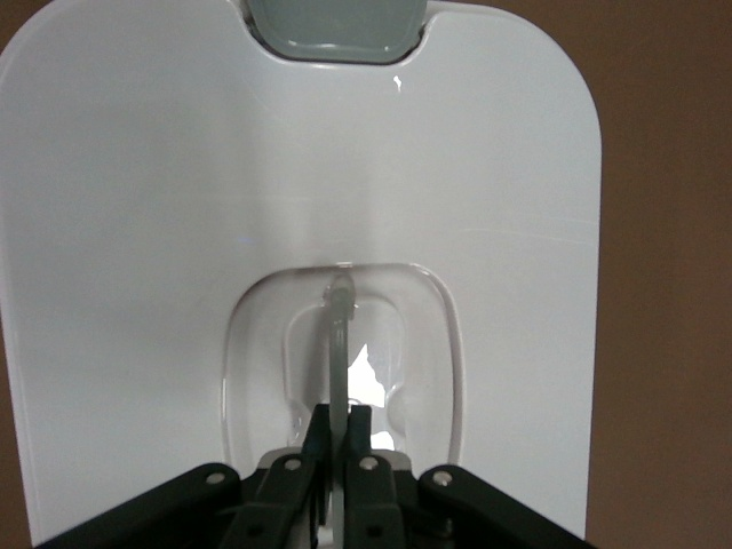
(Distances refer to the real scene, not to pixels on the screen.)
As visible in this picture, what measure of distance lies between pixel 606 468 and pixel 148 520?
1.349ft

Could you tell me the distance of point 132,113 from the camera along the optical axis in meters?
0.15

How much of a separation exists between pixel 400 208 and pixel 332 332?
55mm

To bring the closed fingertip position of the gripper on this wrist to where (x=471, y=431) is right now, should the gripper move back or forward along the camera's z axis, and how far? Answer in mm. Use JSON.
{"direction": "forward", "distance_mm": 29}

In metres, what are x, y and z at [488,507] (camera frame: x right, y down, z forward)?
(0.027, 0.051, 0.099)

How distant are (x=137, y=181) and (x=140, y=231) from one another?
0.058 feet

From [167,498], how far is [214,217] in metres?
0.09

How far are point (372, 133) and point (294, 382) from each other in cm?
10.3

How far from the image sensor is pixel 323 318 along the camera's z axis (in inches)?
7.00

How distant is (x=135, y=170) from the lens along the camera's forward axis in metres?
0.15

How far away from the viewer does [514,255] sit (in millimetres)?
188

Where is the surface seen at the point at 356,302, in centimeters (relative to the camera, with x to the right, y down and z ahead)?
(-0.5, 0.9, 17.8)

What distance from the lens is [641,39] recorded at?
36.1 cm

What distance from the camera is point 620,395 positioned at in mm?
389

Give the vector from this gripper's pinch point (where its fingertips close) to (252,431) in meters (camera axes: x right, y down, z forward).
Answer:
(-0.037, -0.001, 0.014)

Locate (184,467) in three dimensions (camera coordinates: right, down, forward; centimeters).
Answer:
(-7.1, 7.3, 17.0)

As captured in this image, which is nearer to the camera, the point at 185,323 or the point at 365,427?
the point at 365,427

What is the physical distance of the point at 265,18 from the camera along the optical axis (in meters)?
0.15

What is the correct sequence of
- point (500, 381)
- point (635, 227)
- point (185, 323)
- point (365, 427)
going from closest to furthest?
point (365, 427)
point (185, 323)
point (500, 381)
point (635, 227)

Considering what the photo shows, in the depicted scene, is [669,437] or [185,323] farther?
[669,437]

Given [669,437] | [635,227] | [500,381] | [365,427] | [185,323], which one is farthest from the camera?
[669,437]

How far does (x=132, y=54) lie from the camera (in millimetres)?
148

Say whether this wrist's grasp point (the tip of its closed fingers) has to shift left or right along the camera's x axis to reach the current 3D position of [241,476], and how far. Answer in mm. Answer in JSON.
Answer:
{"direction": "left", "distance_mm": 41}

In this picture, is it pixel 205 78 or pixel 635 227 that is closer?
pixel 205 78

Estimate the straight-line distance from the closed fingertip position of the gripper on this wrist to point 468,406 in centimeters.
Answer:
6.0

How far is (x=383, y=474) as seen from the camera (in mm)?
115

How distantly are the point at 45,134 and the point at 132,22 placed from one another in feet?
0.15
